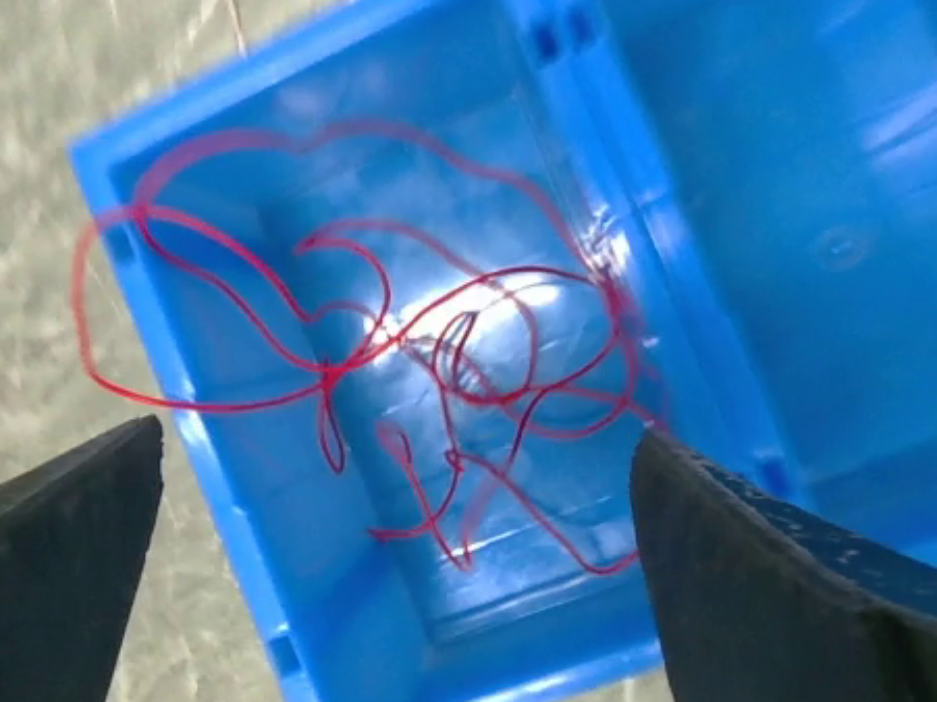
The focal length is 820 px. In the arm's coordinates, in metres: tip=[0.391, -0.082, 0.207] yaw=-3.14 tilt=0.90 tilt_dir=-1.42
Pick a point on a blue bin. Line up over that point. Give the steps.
Blue bin: at (788, 69)
Where the gripper would land: (498, 391)
Error right in the picture ~ 0.111 m
Error up in the picture ~ 0.128 m
Picture right, in the arm's axes = (cos(yaw), sin(yaw)) = (cos(-3.14), sin(-3.14)) = (-1.000, -0.002)
Picture up, in the arm's axes = (-sin(yaw), cos(yaw)) = (0.002, -1.000)
Move = error right * picture right + error up * picture up = 0.111 * (-1.000, -0.002) + 0.128 * (0.002, -1.000) = (-0.111, -0.128) m
New position = tip + move = (0.391, -0.082) + (-0.111, -0.128) = (0.280, -0.210) m
Distance to move = sqrt((-0.111)**2 + (-0.128)**2) = 0.169 m
Already lined up (within 0.02 m)? 0.169 >= 0.02, so no
